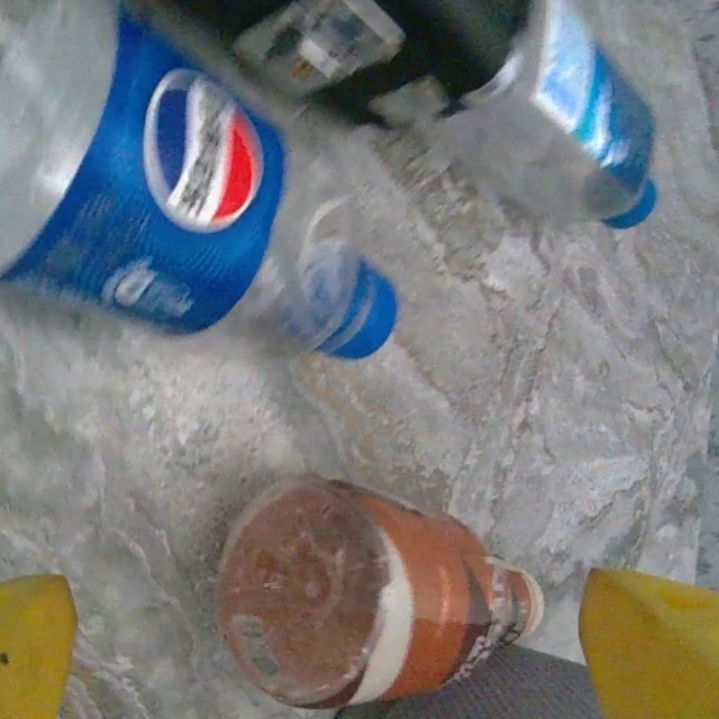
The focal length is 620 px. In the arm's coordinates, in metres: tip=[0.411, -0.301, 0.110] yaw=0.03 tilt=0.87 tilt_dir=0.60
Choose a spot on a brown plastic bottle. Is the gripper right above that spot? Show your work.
Brown plastic bottle: at (355, 594)
Where the gripper would land: (79, 509)
Error right in the picture ~ 0.043 m
Error up in the picture ~ -0.017 m
Picture right, in the arm's axes = (cos(yaw), sin(yaw)) = (cos(0.03), sin(0.03)) = (1.000, 0.030)
Picture up, in the arm's axes = (-sin(yaw), cos(yaw)) = (-0.030, 1.000)
Move = error right * picture right + error up * picture up = 0.043 * (1.000, 0.030) + (-0.017) * (-0.030, 1.000) = (0.044, -0.016) m
Target = tip + move = (0.411, -0.301) + (0.044, -0.016) = (0.455, -0.317) m
Length of the move = sqrt(0.044**2 + (-0.016)**2) = 0.047 m
Lined up (within 0.02 m)? 0.047 >= 0.02, so no
